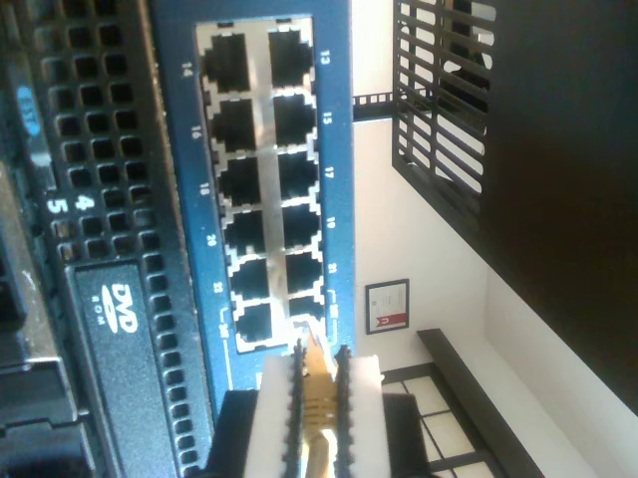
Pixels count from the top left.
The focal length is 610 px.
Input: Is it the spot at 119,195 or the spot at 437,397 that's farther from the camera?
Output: spot at 437,397
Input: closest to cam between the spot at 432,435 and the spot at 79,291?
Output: spot at 79,291
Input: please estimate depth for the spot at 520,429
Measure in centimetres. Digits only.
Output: 350
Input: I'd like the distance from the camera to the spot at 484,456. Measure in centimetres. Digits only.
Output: 341
